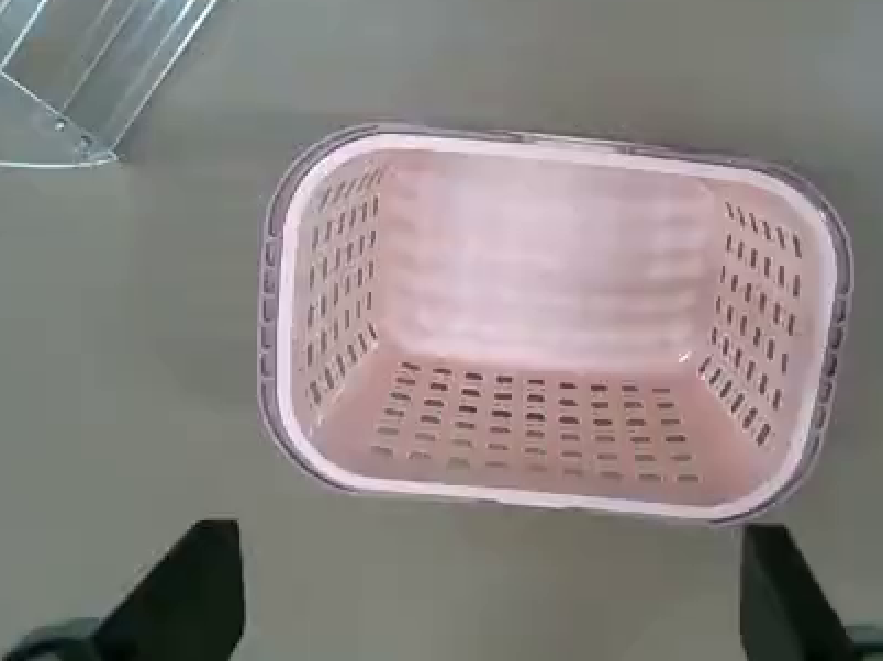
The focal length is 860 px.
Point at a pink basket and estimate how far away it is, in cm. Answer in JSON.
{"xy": [510, 319], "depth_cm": 61.3}
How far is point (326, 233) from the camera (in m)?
0.473
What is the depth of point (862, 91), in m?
0.588
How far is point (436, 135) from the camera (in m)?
0.421
